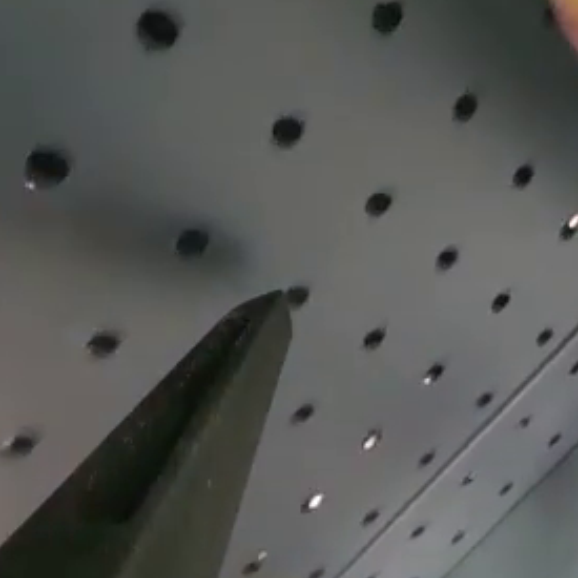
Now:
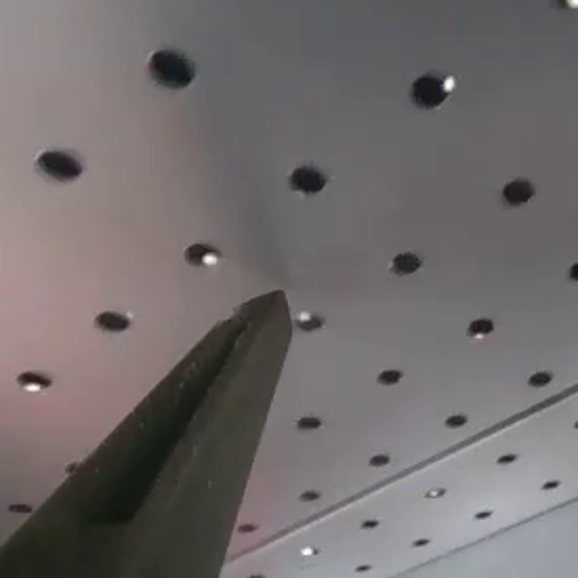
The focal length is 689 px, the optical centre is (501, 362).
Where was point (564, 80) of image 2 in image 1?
[469, 167]
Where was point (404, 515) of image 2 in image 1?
[394, 564]
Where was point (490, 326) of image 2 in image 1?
[442, 368]
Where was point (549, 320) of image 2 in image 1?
[484, 348]
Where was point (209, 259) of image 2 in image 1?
hidden
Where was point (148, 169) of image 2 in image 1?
[173, 322]
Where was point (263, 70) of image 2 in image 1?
[261, 219]
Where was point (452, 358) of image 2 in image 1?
[417, 404]
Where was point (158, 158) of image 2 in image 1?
[181, 311]
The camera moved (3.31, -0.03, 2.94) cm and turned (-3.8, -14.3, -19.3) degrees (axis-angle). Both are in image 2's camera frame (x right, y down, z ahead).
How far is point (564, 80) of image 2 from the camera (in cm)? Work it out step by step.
Match in image 1: (469, 167)
Lens distortion: small
With the camera's turn undone = (469, 167) rotated by (3.8, 14.3, 19.3) degrees = (720, 140)
Shift in x = 720 - 564 = 156 px
Pixels from centre = 720 - 501 = 219 px
Depth = (focal length * move right - pixels from centre * move ahead) / shift = (689 * 3.31 - 219 * 2.94) / 156 = (2280.59 - 643.86) / 156 = 1636.73 / 156 = 10.5 cm
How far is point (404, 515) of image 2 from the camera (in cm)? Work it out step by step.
Match in image 1: (394, 564)
Lens distortion: small
With the camera's turn undone = (394, 564) rotated by (3.8, 14.3, 19.3) degrees = (513, 496)
Shift in x = 513 - 404 = 109 px
Pixels from centre = 513 - 501 = 12 px
Depth = (focal length * move right - pixels from centre * move ahead) / shift = (689 * 3.31 - 12 * 2.94) / 109 = (2280.59 - 35.28) / 109 = 2245.31 / 109 = 20.6 cm
